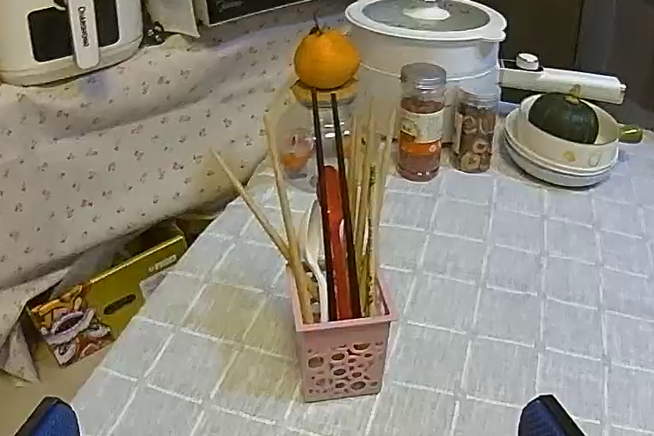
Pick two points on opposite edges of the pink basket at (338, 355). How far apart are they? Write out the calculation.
True span ≈ 7.2 cm
Opposite edges: (296, 342), (390, 330)
Span in the image = √((390 − 296)² + (342 − 330)²) = 95 px
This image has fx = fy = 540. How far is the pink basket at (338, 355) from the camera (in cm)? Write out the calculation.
Depth = focal length × true span / span in the image = 540 × 7.2 / 95 = 40.9 cm
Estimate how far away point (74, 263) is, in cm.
77.1
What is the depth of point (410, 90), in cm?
62.9
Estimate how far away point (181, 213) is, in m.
0.857
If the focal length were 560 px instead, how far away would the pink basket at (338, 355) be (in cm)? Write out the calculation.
Depth = focal length × true span / span in the image = 560 × 7.2 / 95 = 42.4 cm
